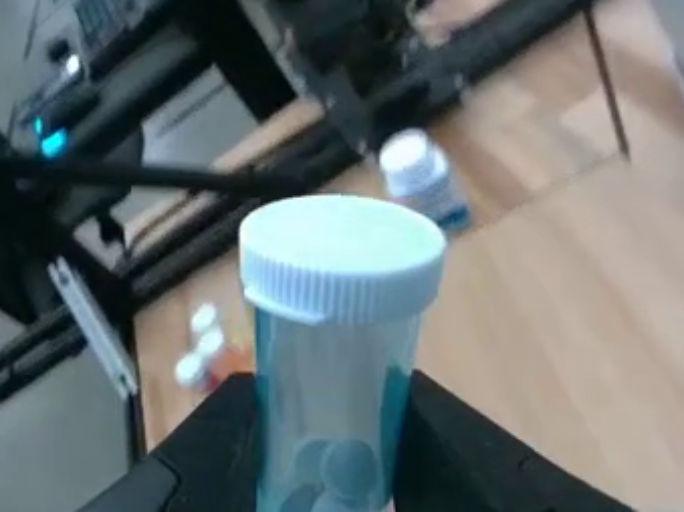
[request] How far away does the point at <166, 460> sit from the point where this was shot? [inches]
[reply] about 2.7 inches
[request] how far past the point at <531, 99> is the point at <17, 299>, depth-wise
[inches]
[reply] about 37.7 inches
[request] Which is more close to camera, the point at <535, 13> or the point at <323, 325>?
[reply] the point at <323, 325>
